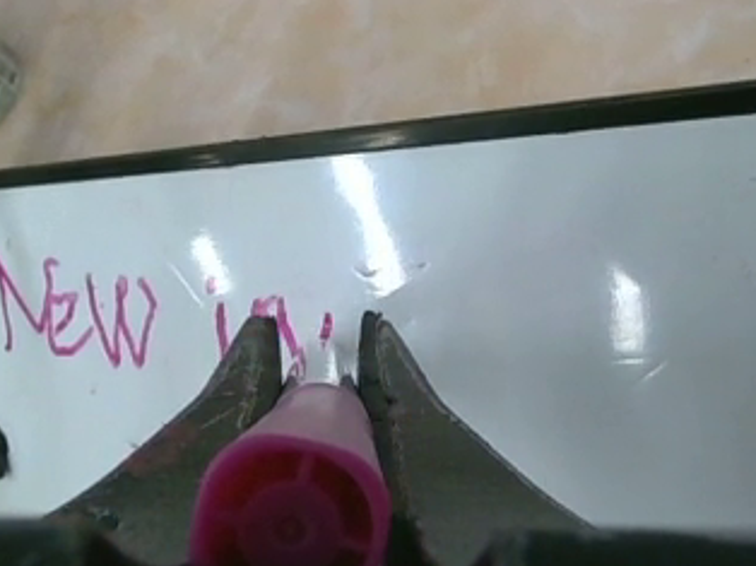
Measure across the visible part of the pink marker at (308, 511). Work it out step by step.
Actual span ≈ 1.5 cm
Edge pixels: (193, 511), (391, 511)
Span in the image = 391 - 193 = 198 px
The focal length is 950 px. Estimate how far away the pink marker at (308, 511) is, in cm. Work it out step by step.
Depth = focal length · actual span / span in the image = 950 · 1.5 / 198 = 7.2 cm
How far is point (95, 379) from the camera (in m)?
0.269
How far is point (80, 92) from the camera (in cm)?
51.9
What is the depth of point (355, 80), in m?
0.411
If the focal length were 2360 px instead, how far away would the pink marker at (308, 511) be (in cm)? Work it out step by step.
Depth = focal length · actual span / span in the image = 2360 · 1.5 / 198 = 17.9 cm
